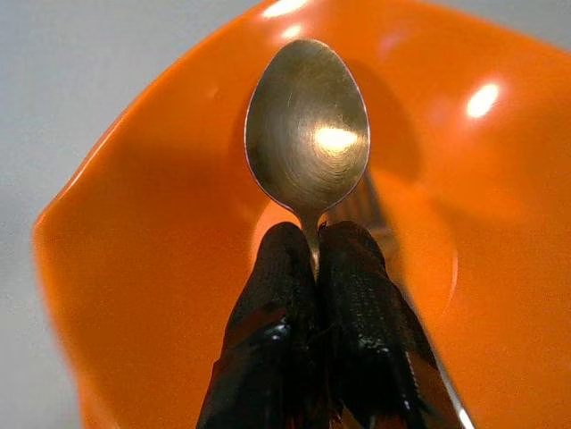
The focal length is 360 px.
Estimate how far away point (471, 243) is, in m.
0.16
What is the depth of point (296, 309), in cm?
6.4
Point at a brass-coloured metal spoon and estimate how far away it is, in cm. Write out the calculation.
Location: (307, 134)
Edge pixels: (245, 125), (359, 177)
Apparent size = sqrt((359 - 245)**2 + (177 - 125)**2) = 125 px
Real size ~ 4.1 cm
Depth = focal length * real size / apparent size = 360 * 4.1 / 125 = 11.8 cm
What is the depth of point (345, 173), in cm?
12.0
